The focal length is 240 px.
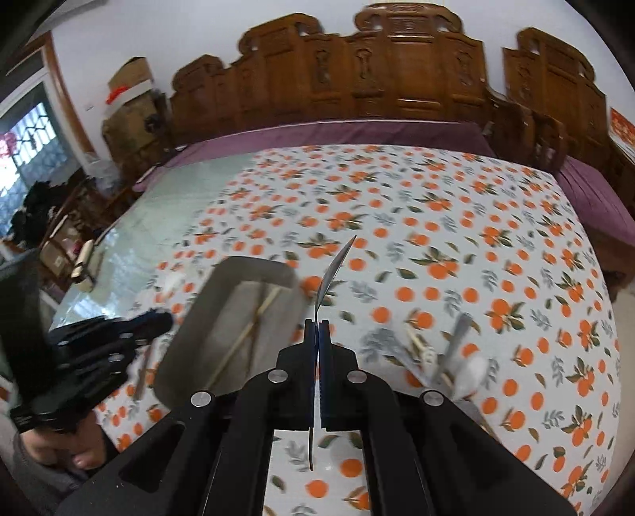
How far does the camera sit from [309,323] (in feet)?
0.389

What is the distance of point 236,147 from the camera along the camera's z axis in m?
1.119

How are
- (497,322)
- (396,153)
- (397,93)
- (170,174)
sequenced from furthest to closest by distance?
(397,93), (170,174), (396,153), (497,322)

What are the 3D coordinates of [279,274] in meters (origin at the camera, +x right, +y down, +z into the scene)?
(-0.045, 0.008, 0.302)

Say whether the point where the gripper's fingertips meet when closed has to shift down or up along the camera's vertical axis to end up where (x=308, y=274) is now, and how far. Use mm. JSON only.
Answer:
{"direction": "up", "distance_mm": 27}

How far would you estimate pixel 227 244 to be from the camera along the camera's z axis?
414mm

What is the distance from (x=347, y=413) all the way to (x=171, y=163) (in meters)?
1.758

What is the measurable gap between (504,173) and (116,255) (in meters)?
1.030

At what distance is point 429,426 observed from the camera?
5.3cm

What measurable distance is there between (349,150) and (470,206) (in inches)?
13.21

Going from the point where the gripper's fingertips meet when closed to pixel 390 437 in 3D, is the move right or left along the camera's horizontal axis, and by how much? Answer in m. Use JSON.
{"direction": "right", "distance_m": 0.019}

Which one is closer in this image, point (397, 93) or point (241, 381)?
point (241, 381)

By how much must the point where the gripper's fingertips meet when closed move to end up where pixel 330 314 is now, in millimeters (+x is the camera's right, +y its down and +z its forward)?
(17, 19, 162)

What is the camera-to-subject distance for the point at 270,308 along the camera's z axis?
31.0cm

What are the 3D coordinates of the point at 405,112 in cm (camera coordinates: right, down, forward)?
(42.5, -73.8, 93.6)

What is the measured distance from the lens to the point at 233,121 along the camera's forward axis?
1314 millimetres

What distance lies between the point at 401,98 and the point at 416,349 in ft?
3.764

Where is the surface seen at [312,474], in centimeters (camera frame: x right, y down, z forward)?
(-0.3, 20.1, 17.5)

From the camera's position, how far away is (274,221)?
1.412 ft

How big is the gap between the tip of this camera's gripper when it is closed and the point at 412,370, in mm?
154

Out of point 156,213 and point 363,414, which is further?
point 156,213

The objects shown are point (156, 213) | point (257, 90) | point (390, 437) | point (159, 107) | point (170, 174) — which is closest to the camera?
point (390, 437)

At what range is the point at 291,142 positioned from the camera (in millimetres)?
974

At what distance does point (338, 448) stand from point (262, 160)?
674 millimetres

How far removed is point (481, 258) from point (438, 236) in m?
0.073

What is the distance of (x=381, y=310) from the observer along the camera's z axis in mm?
278

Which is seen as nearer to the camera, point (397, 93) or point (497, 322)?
point (497, 322)
